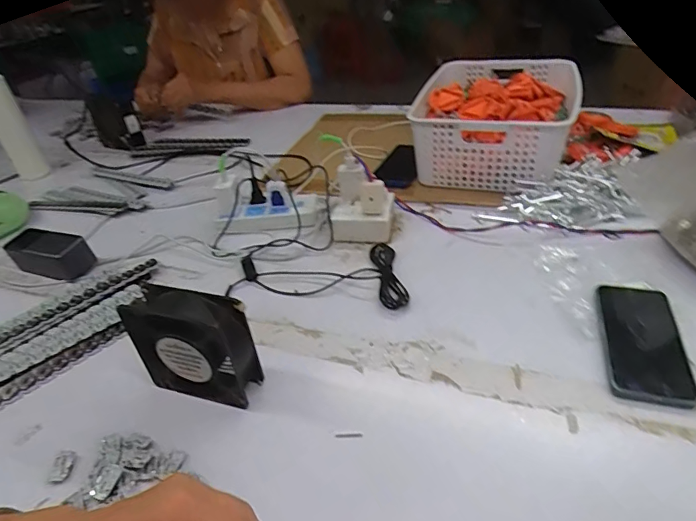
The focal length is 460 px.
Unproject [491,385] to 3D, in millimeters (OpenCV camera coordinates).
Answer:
(145, 127, 468)

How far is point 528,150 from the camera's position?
0.73 meters

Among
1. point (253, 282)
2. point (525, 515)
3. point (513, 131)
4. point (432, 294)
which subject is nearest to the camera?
point (525, 515)

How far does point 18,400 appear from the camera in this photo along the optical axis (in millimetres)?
504

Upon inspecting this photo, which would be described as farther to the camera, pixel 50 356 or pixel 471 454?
pixel 50 356

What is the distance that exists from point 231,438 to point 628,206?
2.161ft

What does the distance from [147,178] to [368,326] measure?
63.3cm

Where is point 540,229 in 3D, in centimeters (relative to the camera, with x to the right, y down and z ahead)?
(28.4, -4.6, 68.0)

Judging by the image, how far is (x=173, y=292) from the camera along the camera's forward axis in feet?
1.48

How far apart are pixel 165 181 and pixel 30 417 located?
1.818ft

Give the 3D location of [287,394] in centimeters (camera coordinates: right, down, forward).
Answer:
(-6.2, 13.9, 47.8)

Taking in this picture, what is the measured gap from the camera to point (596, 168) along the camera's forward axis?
2.516 ft

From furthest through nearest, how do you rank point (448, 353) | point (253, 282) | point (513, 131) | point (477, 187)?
point (477, 187)
point (513, 131)
point (253, 282)
point (448, 353)

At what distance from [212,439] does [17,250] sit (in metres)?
0.45

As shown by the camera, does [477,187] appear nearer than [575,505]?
No

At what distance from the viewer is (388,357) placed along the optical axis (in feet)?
1.69

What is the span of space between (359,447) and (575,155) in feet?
2.16

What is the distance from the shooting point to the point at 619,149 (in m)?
0.84

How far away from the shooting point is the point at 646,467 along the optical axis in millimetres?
389

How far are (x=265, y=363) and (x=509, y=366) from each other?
263mm

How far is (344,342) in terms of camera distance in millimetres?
533

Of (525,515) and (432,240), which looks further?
(432,240)

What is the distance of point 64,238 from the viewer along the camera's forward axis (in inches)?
26.85
